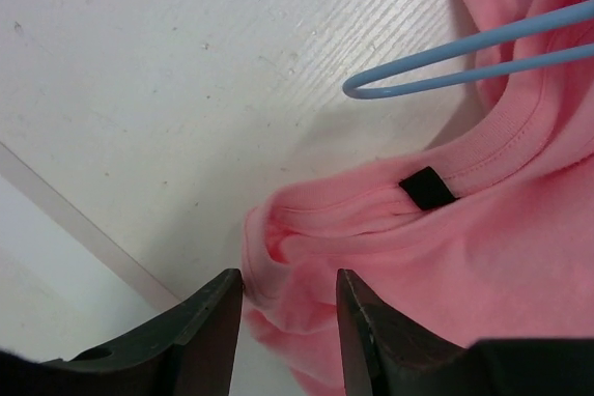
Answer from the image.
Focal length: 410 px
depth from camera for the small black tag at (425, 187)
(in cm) 16.7 cm
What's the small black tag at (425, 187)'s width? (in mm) 14 mm
